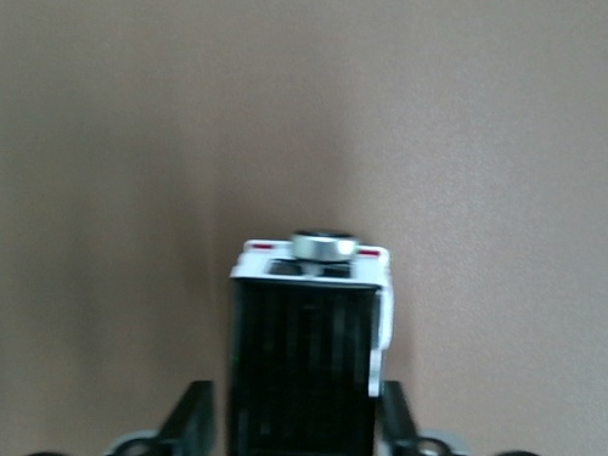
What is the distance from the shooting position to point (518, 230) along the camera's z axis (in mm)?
169

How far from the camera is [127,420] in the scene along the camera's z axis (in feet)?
0.614

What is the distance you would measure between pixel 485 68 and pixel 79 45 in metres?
0.148

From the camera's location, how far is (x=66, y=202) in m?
0.181

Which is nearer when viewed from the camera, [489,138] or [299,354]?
[299,354]

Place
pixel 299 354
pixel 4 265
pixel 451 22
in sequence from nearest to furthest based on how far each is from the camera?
pixel 299 354, pixel 451 22, pixel 4 265

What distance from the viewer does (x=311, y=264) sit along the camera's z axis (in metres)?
0.137

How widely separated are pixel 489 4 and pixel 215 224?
0.126 m

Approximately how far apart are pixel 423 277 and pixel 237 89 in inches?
3.83

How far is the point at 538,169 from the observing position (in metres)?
0.166

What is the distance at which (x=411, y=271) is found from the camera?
6.82 inches

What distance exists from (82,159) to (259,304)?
99 millimetres

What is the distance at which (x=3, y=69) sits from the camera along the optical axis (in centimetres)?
17.9

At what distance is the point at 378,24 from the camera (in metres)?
0.166

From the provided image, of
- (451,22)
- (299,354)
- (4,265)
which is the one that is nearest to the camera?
(299,354)

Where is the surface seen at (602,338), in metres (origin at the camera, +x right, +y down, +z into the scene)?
(0.111, 0.041, 0.170)

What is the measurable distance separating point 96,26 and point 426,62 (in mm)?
121

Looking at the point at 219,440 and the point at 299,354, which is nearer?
the point at 299,354

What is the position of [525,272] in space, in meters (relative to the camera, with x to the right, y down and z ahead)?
(0.082, 0.017, 0.170)

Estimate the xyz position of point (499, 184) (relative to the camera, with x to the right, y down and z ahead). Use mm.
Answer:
(71, -16, 168)

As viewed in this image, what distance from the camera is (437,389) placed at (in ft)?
0.578

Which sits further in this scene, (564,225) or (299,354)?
(564,225)
